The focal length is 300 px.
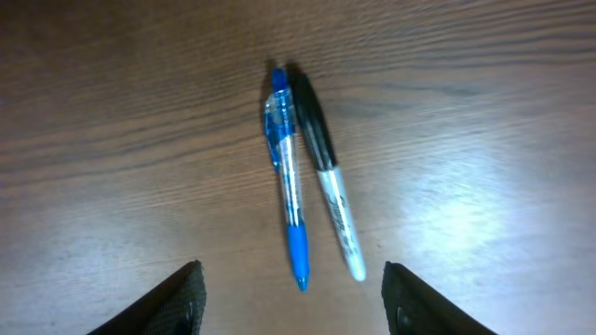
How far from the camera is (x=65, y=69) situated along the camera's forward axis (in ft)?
0.515

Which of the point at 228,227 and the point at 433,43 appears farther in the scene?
the point at 228,227

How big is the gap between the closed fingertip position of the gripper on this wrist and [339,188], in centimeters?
8.2

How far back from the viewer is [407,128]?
0.165m

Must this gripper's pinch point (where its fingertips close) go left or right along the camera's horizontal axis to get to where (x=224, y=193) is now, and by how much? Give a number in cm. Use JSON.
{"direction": "left", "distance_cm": 4.3}

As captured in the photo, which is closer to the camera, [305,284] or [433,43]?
[433,43]

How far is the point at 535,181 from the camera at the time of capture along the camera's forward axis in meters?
0.176

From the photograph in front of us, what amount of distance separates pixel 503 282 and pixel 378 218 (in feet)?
0.348

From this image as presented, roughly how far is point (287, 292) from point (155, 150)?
13.2 cm

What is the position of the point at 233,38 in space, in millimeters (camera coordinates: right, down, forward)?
(-31, -63, 149)

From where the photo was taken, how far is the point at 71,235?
0.201m

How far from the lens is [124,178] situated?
18.2cm

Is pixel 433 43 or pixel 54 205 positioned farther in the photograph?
pixel 54 205

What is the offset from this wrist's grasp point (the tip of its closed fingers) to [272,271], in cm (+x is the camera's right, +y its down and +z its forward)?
(-1.6, 3.8, 11.4)

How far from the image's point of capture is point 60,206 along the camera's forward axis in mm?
192

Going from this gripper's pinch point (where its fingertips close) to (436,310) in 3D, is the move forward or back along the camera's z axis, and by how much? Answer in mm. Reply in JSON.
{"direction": "back", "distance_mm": 31}

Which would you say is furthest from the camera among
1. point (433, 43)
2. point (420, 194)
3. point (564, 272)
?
point (564, 272)

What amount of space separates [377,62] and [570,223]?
0.161 metres

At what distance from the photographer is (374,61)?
151 millimetres

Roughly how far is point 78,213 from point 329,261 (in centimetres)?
16.6

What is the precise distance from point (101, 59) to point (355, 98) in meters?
0.133

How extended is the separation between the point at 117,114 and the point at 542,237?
0.268 m

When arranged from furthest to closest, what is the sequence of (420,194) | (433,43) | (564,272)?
(564,272)
(420,194)
(433,43)

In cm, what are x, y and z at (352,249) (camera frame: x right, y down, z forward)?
(3.6, 5.2, 18.8)

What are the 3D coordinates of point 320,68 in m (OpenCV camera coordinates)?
(0.013, -0.050, 0.154)

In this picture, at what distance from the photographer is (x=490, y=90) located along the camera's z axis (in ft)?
0.510

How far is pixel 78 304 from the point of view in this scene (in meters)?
0.227
